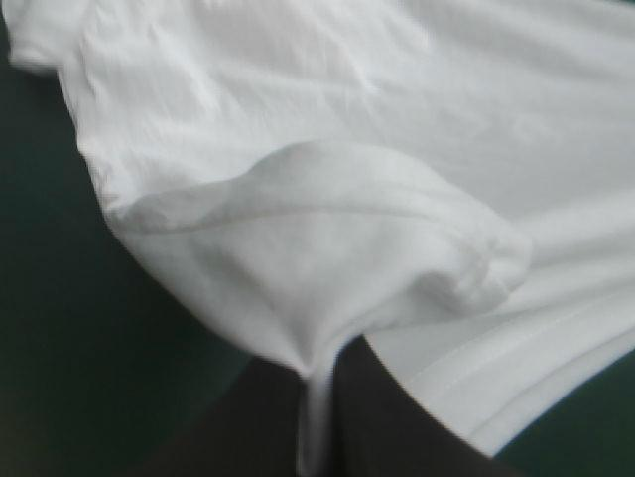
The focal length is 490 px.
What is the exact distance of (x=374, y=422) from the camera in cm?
7.1

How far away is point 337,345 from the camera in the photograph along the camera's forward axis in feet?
0.316

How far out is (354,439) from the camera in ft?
0.219

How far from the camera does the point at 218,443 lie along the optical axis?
0.065m

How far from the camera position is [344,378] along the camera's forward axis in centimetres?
8.5

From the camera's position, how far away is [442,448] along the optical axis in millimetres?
64

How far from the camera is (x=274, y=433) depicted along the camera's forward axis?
68mm
